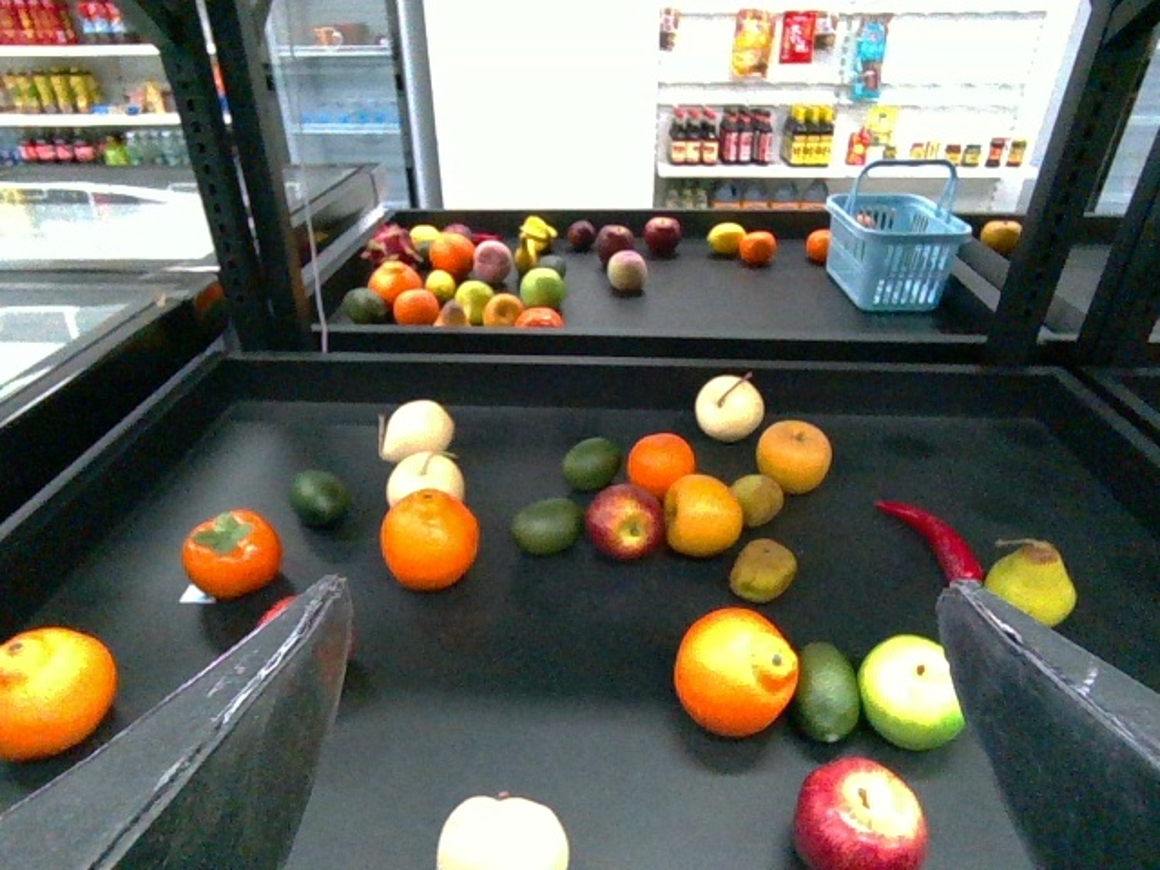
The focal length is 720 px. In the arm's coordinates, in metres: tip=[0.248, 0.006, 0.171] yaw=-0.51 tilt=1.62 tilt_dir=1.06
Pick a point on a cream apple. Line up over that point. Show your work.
Cream apple: at (502, 838)
Spot straight below the gripper: below the image
Gap right in the image ~ -0.067 m
Gap up in the image ~ 0.204 m
Image right, in the arm's axes = (cos(yaw), sin(yaw)) = (cos(-0.51), sin(-0.51)) = (0.873, -0.488)
Image up, in the arm's axes = (-sin(yaw), cos(yaw)) = (0.488, 0.873)
Move = gap right * image right + gap up * image up = -0.067 * (0.873, -0.488) + 0.204 * (0.488, 0.873) = (0.041, 0.211) m
Goal = tip + move = (0.248, 0.006) + (0.041, 0.211) = (0.289, 0.217) m
Distance to move = sqrt(0.041**2 + 0.211**2) = 0.215 m
Lined up already (within 0.02 m)? 0.215 >= 0.02, so no
